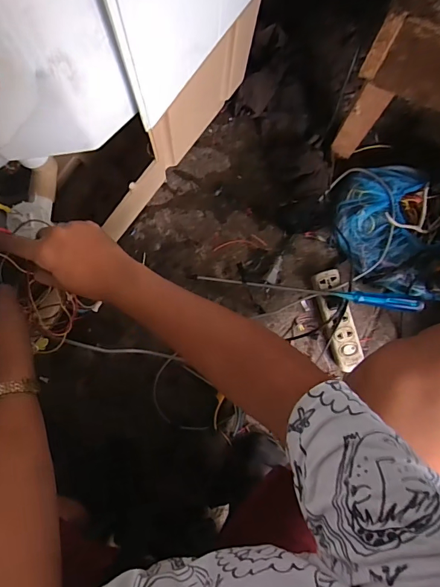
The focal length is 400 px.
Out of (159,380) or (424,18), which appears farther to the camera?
(159,380)

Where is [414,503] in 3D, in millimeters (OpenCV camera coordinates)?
(121, 133, 244)

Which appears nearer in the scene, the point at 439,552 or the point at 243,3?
the point at 439,552

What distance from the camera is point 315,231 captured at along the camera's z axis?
74.7 centimetres

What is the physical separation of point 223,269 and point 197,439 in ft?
1.036

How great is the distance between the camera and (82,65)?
0.355 m

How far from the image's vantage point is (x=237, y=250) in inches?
29.53

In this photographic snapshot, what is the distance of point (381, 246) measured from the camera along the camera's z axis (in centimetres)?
70.5

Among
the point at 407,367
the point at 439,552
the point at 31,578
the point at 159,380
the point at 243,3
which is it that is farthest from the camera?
the point at 159,380

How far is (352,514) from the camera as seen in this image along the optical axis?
249 millimetres

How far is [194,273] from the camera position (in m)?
0.730

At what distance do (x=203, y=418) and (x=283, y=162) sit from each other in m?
0.471

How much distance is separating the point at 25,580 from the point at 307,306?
58.2 cm

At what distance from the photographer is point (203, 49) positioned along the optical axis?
48.4 cm

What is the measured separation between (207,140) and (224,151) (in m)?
0.037

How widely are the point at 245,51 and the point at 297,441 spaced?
1.796 ft

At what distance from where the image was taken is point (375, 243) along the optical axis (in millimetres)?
711

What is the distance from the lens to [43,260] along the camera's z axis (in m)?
0.401

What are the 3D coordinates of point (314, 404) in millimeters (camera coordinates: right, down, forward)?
(75, 91, 318)

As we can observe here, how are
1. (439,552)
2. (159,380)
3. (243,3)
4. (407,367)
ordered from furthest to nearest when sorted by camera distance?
(159,380) > (243,3) > (407,367) > (439,552)

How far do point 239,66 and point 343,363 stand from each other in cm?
49.4

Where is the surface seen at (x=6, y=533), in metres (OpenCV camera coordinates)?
(-0.173, 0.194, 0.285)
